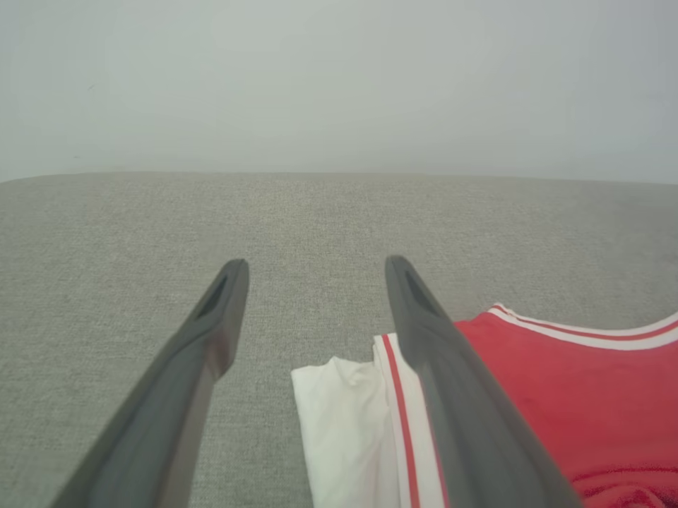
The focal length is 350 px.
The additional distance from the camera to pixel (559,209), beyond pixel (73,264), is 9.9 cm.
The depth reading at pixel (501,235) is 30.6 cm.
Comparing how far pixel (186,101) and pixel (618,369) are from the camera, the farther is pixel (186,101).
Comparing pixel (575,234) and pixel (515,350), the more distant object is pixel (575,234).
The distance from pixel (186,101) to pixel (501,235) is 45.7 cm.
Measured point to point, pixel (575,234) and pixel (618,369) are 14.8 cm apart.
